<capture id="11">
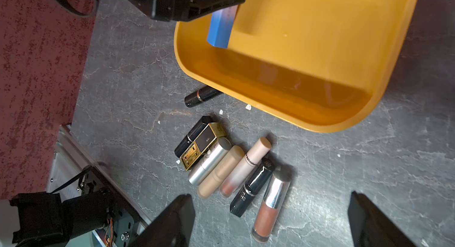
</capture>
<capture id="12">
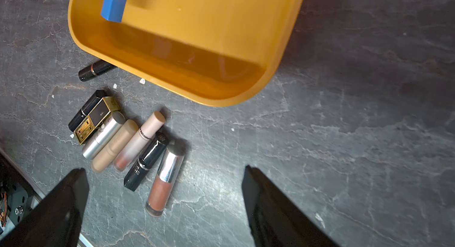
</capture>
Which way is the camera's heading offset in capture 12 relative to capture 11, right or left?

Right

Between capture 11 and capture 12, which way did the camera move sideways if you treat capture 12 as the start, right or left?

Left

